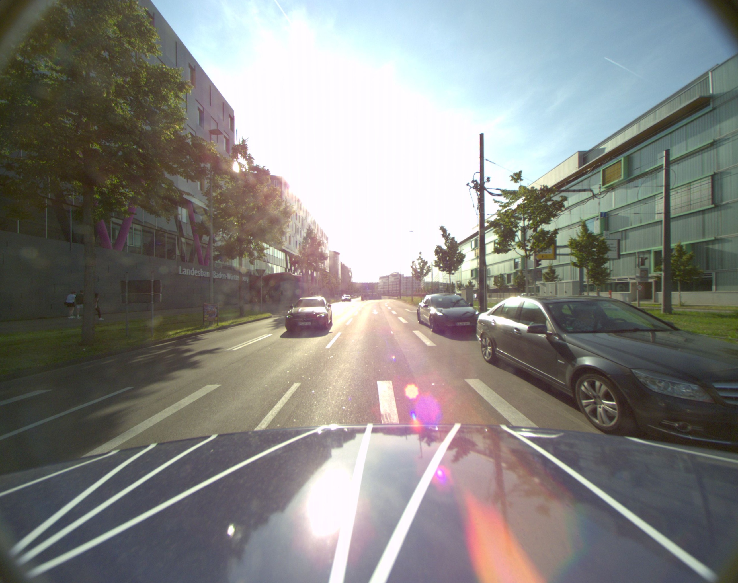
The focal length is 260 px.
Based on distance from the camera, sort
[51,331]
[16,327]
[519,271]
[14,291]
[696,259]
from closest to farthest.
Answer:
[51,331] < [16,327] < [14,291] < [696,259] < [519,271]

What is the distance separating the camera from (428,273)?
32.3 m

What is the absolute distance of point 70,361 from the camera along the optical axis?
6816 mm

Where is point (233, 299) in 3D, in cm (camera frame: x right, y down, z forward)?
(-1944, 76, 3684)

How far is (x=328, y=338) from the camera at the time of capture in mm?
9886

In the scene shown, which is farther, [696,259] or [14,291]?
[696,259]

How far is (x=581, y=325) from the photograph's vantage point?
4.39 metres

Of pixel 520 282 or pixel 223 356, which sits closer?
pixel 223 356

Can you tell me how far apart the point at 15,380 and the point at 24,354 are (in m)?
3.91

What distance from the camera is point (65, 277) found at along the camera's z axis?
657 inches

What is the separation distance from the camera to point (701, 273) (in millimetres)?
26508

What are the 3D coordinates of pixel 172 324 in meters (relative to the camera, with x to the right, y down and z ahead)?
(-11.34, 1.70, 14.85)

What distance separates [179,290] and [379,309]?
808 inches

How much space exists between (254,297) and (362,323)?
37.7 meters

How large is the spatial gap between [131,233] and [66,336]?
18366 millimetres

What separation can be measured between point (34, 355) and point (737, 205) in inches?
2079

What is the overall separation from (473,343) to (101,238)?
26.4m

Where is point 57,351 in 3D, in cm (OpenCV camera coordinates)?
(-985, 179, 814)

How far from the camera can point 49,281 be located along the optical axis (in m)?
15.9

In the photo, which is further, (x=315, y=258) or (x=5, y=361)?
(x=315, y=258)

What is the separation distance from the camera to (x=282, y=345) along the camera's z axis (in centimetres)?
876

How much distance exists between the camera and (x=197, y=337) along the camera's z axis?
10.8 m

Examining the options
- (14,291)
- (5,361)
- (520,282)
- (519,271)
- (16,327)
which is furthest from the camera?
(519,271)
